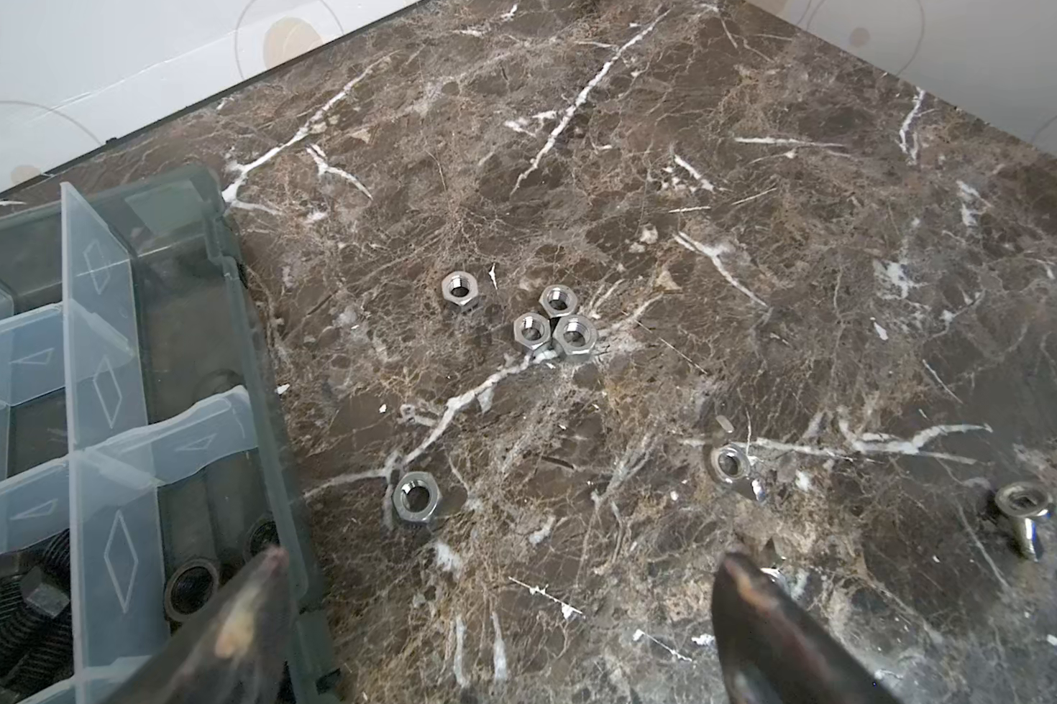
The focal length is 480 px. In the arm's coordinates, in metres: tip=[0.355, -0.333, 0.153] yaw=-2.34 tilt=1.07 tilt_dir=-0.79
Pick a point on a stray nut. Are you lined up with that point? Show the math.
Stray nut: pixel (532, 327)
Spot straight below the gripper: (492, 623)
Offset right in the picture ~ 0.023 m
Offset up in the picture ~ 0.139 m
Picture right, in the arm's axes = (cos(yaw), sin(yaw)) = (cos(-2.34), sin(-2.34)) = (-0.696, -0.718)
Picture up, in the arm's axes = (-sin(yaw), cos(yaw)) = (0.718, -0.696)
Move = offset right * picture right + offset up * picture up = 0.023 * (-0.696, -0.718) + 0.139 * (0.718, -0.696) = (0.084, -0.113) m
Target = tip + move = (0.355, -0.333) + (0.084, -0.113) = (0.439, -0.446) m
Length of the move = sqrt(0.084**2 + (-0.113)**2) = 0.141 m
Lined up (within 0.02 m)? 0.141 >= 0.02, so no
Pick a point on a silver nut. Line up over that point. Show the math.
Silver nut: pixel (460, 284)
Spot straight below the gripper: (492, 623)
Offset right in the picture ~ -0.020 m
Offset up in the picture ~ 0.166 m
Picture right, in the arm's axes = (cos(yaw), sin(yaw)) = (cos(-2.34), sin(-2.34)) = (-0.696, -0.718)
Picture up, in the arm's axes = (-sin(yaw), cos(yaw)) = (0.718, -0.696)
Move = offset right * picture right + offset up * picture up = -0.020 * (-0.696, -0.718) + 0.166 * (0.718, -0.696) = (0.133, -0.101) m
Target = tip + move = (0.355, -0.333) + (0.133, -0.101) = (0.488, -0.434) m
Length of the move = sqrt(0.133**2 + (-0.101)**2) = 0.167 m
Lined up already (within 0.02 m)? 0.167 >= 0.02, so no
